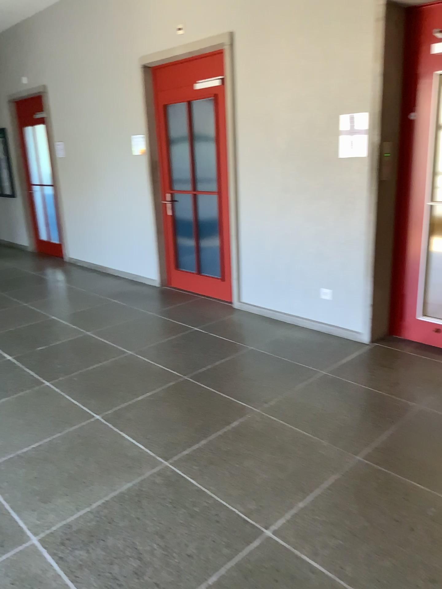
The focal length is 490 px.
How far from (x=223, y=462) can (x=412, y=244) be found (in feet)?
7.26

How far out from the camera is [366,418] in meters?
2.78

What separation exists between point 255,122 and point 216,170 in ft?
2.33

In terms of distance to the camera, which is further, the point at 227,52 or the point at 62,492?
the point at 227,52

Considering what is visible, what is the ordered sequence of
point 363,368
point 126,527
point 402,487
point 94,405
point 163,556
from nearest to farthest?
point 163,556
point 126,527
point 402,487
point 94,405
point 363,368

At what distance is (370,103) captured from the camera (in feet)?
11.2

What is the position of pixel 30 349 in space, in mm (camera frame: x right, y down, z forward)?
(-1553, 504, 4004)

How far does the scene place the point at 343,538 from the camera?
194 centimetres

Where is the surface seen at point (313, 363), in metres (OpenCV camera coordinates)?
(0.67, 0.54, 3.53)

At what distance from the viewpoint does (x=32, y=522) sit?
2104mm

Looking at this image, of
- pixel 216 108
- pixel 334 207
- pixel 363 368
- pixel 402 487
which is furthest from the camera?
pixel 216 108

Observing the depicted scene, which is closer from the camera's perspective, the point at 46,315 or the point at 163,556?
the point at 163,556

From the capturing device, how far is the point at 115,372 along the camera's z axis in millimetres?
3523

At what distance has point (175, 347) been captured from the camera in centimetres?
394

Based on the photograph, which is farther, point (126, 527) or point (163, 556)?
point (126, 527)

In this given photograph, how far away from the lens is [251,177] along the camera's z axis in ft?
14.4

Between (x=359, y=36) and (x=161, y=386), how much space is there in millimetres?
2751

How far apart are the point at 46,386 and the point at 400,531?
2380 mm

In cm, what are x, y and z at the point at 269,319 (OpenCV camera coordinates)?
(45, 29, 445)

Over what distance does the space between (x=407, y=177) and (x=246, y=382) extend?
190 centimetres

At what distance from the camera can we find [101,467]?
2.46 m

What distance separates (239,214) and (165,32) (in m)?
1.94

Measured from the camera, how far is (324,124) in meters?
3.73
